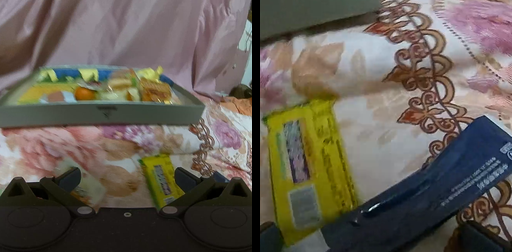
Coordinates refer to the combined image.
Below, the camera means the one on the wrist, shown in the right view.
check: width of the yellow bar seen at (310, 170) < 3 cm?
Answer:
no
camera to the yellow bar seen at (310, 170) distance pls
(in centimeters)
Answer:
Looks like 17.1 cm.
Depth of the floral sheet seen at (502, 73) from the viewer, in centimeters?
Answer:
19.0 cm.
